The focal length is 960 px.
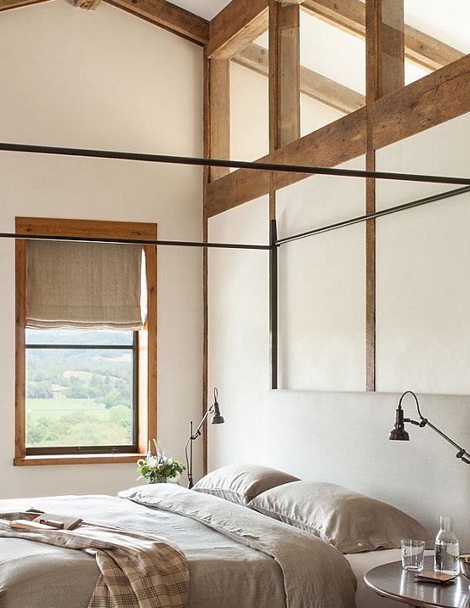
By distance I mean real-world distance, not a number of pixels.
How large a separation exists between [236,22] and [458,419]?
3.45 metres

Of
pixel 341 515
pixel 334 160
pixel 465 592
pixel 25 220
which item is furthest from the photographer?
pixel 25 220

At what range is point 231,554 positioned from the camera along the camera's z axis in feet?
11.8

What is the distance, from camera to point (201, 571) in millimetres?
3396

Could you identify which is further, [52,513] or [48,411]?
[48,411]

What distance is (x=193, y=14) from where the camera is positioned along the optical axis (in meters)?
6.71

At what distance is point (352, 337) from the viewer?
4949 millimetres

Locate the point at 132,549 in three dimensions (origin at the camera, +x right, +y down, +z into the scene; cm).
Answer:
(-37, 88, 336)

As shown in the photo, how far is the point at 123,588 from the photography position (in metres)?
3.21

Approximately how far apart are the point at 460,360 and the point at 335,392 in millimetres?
885

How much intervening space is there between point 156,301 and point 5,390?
47.8 inches

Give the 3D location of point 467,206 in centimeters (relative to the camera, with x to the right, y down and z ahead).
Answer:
(96, -40, 407)

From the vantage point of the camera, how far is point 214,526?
409 centimetres

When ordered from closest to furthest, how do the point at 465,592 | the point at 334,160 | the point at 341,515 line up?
1. the point at 465,592
2. the point at 341,515
3. the point at 334,160

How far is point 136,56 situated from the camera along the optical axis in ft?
22.0

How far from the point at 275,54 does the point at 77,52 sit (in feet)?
5.01

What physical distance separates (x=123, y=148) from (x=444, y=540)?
4174 millimetres

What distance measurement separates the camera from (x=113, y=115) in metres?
6.62

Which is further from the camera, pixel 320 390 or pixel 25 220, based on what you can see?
pixel 25 220

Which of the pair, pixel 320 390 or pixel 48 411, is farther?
pixel 48 411

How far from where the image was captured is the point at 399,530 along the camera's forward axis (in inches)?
156

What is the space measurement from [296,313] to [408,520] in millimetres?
1752

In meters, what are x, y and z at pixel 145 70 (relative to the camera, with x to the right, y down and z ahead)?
(-0.62, -1.62, 6.72)
